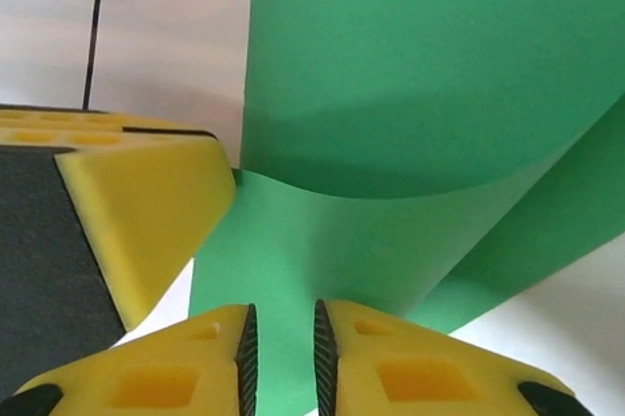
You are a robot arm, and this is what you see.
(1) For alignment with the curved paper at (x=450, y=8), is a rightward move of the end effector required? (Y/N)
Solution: Y
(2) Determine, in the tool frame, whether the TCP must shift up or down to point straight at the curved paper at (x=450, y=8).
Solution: Up.
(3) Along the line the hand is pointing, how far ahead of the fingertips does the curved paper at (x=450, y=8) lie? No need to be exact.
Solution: Roughly 4 centimeters.
